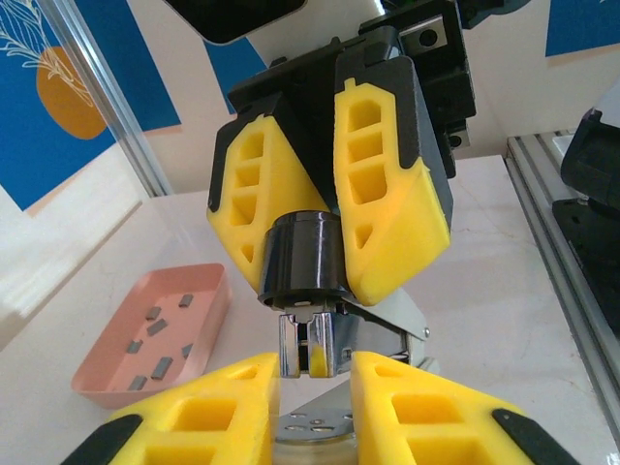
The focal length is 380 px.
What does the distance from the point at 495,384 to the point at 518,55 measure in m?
0.499

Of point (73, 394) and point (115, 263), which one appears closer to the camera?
point (73, 394)

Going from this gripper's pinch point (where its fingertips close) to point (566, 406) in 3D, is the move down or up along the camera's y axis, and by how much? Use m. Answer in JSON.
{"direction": "down", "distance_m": 0.103}

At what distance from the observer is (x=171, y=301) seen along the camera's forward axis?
0.519 m

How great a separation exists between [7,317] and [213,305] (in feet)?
1.174

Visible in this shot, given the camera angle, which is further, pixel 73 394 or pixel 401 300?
pixel 73 394

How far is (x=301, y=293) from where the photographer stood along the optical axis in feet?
0.315

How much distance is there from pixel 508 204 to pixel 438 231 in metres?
0.463

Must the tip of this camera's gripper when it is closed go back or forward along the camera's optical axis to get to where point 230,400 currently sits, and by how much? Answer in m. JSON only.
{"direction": "back", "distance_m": 0.023}

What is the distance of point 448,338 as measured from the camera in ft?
1.217

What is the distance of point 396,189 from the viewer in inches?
3.90

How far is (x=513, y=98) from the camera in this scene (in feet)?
2.016

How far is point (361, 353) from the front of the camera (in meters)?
0.089

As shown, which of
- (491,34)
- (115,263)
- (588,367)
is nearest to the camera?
(588,367)

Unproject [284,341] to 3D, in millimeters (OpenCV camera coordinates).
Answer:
(-7, 28, 99)

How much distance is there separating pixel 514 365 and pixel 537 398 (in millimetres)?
32

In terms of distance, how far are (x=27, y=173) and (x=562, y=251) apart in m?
0.765

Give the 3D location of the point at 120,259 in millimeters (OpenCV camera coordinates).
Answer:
(-325, 47, 649)

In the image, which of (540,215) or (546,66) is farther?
(546,66)

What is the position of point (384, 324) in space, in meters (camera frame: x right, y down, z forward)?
(0.027, 0.033, 0.138)

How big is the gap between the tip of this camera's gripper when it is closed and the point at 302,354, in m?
0.006

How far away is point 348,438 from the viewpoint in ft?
0.288

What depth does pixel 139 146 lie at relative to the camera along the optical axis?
0.802 m

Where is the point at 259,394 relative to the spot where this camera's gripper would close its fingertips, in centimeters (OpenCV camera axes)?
(-1.1, -0.5, -2.3)

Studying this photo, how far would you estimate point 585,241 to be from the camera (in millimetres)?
406

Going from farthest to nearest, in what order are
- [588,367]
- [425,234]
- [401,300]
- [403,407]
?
[588,367] → [401,300] → [425,234] → [403,407]
